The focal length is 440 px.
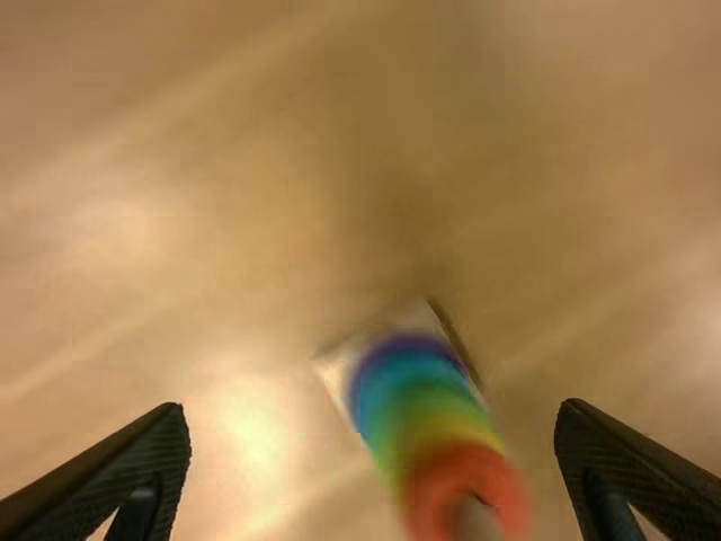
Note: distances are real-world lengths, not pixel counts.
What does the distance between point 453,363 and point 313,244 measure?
119 millimetres

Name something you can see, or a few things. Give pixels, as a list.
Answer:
- orange ring (430, 493)

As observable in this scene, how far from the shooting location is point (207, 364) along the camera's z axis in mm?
295

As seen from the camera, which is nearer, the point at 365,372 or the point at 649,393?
the point at 365,372

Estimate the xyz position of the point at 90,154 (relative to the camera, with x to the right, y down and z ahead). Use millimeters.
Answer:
(-178, -74, 284)

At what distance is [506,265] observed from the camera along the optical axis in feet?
1.01

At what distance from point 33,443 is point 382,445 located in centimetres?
25.0

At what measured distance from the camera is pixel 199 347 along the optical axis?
29.4 centimetres

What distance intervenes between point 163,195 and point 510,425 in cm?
28.6

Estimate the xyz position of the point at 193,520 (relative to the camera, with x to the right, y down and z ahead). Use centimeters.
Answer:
(-11.7, 17.2, 29.7)

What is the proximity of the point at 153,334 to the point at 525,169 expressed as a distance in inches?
10.91

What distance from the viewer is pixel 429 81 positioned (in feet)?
0.98

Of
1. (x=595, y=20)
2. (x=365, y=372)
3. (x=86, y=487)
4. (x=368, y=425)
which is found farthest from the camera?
(x=595, y=20)

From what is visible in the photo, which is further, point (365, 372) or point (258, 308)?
point (258, 308)

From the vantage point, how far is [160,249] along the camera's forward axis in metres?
0.29

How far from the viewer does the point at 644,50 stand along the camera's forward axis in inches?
12.26

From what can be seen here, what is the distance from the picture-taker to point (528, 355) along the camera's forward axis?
1.021 feet

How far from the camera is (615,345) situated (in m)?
0.32
